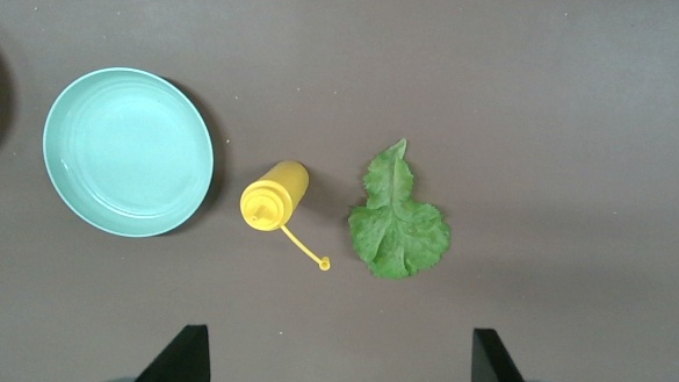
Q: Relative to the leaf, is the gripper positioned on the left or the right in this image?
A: Left
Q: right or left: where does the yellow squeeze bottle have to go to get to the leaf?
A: Right
